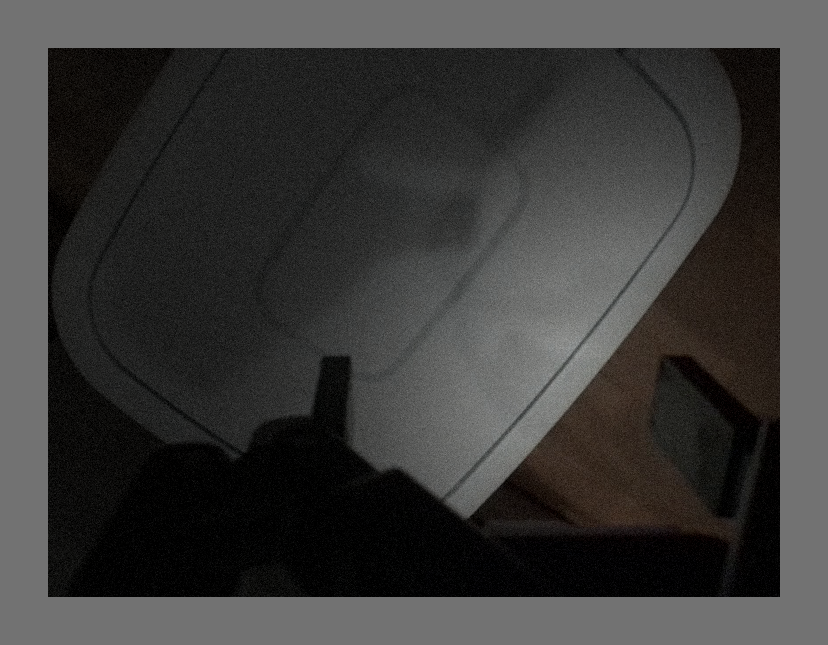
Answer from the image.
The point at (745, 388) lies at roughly 41 inches from the camera.
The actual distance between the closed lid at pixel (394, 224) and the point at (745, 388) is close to 34 inches.
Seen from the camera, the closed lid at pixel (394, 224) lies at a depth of 15 inches.
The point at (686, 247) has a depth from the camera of 14 inches.
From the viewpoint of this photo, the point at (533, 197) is 15 inches away.
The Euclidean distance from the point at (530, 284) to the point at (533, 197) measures 2 inches.
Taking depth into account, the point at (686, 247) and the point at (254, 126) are 10 inches apart.
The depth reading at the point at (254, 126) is 14 inches.
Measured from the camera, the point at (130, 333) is 15 inches away.
